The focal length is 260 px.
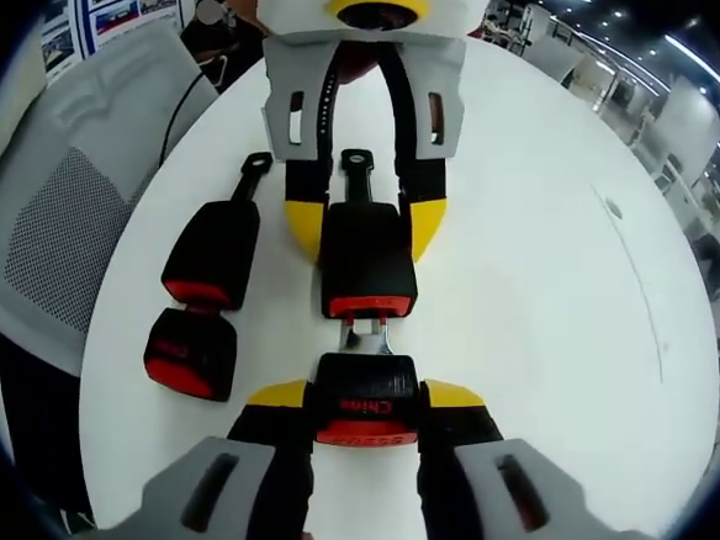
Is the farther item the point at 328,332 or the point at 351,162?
the point at 351,162

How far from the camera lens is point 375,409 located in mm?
101

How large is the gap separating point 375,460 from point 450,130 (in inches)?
6.83

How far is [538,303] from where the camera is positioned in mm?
166

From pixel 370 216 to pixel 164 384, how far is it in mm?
154

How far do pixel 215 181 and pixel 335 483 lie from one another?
251 mm

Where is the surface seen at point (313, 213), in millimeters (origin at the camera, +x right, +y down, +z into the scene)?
(-24, -29, 131)

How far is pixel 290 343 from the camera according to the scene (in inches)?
5.52

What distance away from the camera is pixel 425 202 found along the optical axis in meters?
0.14

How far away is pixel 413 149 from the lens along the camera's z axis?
117 millimetres

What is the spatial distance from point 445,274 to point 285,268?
0.11 m

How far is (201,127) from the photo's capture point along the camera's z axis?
0.26 metres

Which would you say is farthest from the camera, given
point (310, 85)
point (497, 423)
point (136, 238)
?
point (136, 238)

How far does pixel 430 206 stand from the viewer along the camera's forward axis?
137 mm

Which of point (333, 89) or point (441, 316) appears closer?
point (333, 89)

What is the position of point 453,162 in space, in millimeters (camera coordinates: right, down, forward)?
(95, -110, 239)

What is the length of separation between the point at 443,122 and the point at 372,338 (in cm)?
11.8

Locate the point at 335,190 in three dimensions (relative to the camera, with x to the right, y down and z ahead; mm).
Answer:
(-19, -63, 200)

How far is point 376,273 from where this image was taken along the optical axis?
13.4cm

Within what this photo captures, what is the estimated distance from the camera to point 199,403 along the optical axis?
11.4cm

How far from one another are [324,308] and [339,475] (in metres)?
0.09

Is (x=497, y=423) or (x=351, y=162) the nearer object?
(x=497, y=423)

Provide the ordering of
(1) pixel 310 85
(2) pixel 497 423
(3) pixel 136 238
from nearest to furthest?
(1) pixel 310 85 → (2) pixel 497 423 → (3) pixel 136 238
